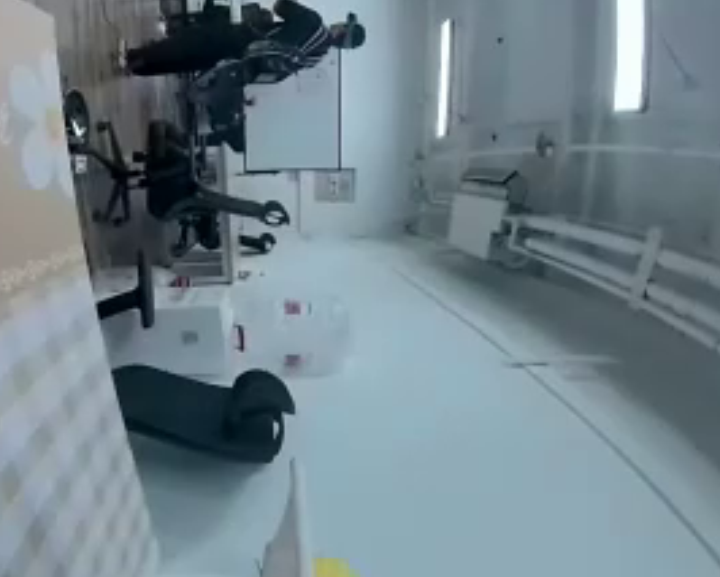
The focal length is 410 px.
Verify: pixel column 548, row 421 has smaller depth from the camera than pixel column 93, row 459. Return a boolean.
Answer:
false
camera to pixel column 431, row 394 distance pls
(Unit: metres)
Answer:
1.30 m
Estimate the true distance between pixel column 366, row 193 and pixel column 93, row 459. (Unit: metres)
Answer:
3.17 m
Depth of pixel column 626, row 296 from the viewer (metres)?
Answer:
1.65 m
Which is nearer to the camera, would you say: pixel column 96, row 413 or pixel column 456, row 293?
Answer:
pixel column 96, row 413
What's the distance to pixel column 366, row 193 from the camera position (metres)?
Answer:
3.39 m
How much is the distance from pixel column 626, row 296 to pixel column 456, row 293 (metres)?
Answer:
0.88 m
